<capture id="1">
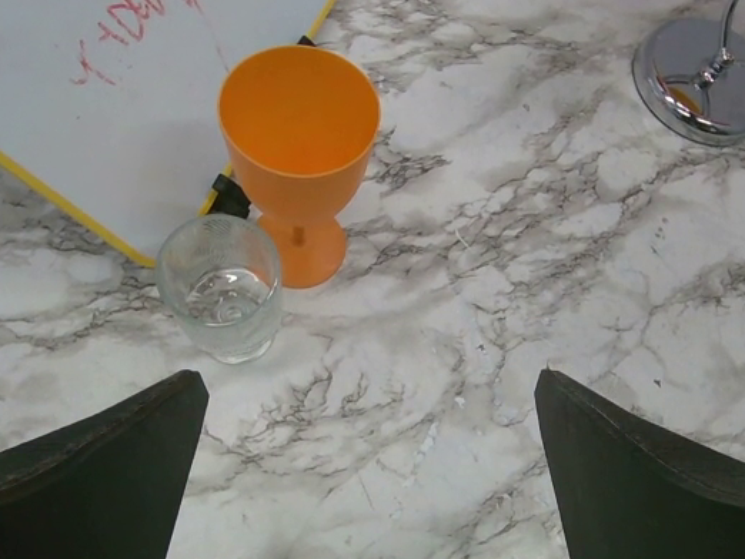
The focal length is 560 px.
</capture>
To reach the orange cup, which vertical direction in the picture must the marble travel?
up

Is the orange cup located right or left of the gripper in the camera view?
left

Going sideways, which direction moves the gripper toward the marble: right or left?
left

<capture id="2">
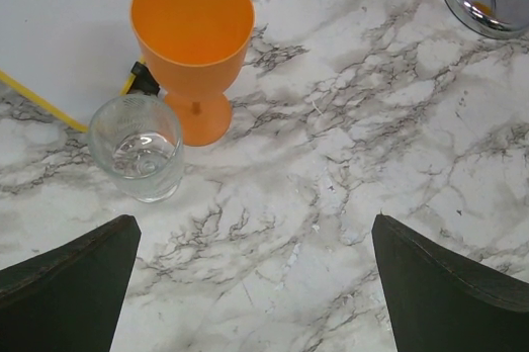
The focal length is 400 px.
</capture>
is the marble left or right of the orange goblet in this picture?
right

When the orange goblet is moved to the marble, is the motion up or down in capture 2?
down

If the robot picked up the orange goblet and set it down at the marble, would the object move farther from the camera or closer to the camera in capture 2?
farther

